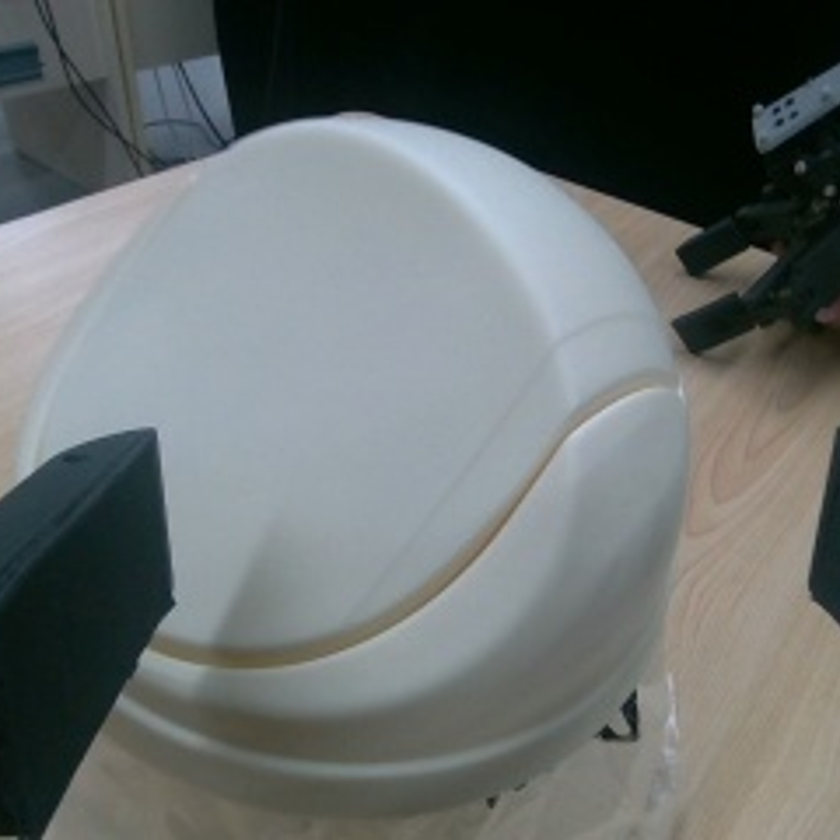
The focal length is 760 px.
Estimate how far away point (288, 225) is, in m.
0.138
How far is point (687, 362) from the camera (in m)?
0.443
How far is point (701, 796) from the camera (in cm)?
25.0
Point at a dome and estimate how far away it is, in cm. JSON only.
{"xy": [369, 460], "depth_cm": 12.2}
